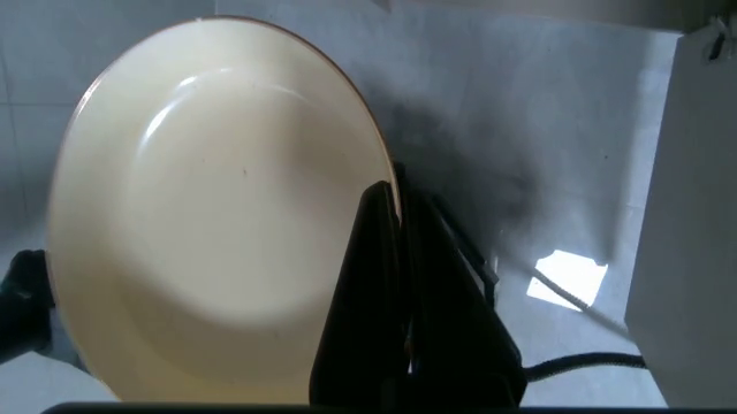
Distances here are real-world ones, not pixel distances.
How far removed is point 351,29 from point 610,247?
616mm

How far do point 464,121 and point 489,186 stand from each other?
0.434ft

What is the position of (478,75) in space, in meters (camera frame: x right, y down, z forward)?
(0.194, -0.230, 0.660)

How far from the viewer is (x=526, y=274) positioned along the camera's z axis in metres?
0.744

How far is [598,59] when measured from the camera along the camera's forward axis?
595 millimetres

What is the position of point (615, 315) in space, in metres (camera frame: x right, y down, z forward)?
(0.458, 0.202, 0.696)

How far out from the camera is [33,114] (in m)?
0.564

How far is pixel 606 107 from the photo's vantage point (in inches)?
24.04

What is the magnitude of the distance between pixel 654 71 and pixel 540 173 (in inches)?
8.65

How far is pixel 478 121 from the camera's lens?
2.240 feet

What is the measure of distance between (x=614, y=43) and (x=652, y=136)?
0.160 m

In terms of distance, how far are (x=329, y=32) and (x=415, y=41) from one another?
16.7 centimetres

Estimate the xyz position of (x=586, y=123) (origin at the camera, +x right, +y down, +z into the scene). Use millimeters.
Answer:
(365, -139, 627)

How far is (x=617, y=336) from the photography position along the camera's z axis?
2.297 feet

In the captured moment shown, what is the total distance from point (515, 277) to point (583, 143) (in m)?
0.286

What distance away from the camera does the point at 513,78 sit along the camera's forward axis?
0.644 meters

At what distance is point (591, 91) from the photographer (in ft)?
2.005

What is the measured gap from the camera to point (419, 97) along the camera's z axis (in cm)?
70.4
